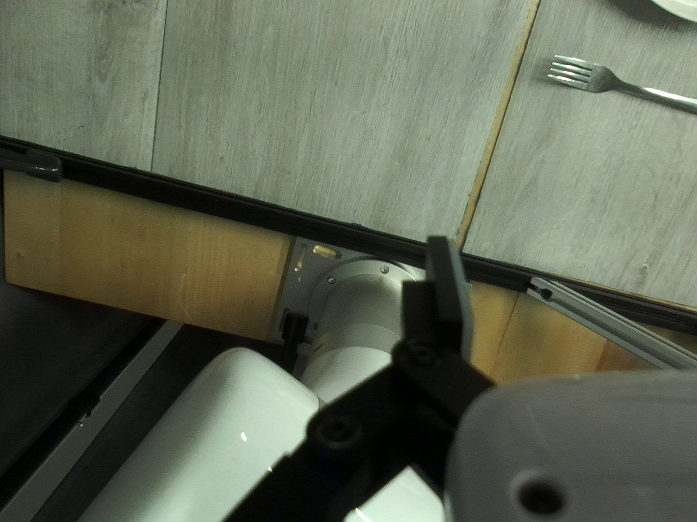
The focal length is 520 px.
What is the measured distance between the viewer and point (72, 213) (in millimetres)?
550

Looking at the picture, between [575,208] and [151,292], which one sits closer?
[575,208]

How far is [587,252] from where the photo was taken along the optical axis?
505 mm

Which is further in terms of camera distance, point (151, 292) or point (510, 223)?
point (151, 292)

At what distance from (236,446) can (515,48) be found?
1.286 ft

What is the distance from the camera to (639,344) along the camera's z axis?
0.432 metres

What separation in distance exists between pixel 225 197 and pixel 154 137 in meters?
0.086

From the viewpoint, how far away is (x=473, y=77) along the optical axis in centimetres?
46.1

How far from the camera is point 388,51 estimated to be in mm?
462

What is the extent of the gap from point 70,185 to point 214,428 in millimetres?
381

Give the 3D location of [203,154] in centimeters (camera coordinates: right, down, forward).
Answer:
(-13.8, -10.2, 51.3)

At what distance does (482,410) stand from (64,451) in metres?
0.673

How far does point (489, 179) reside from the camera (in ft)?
1.613

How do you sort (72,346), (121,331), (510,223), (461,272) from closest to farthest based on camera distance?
1. (461,272)
2. (510,223)
3. (72,346)
4. (121,331)

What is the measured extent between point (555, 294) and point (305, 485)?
0.447 m

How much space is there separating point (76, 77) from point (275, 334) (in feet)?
1.016

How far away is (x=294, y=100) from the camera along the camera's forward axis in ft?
1.595

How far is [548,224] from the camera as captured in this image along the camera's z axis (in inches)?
19.68

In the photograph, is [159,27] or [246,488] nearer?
[246,488]

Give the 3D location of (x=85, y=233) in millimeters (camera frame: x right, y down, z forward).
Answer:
(-267, -28, 556)

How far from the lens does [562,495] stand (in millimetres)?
64

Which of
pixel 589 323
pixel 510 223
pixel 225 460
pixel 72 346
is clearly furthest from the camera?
pixel 72 346

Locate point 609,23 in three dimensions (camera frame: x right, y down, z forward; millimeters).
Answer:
(225, -206, 434)
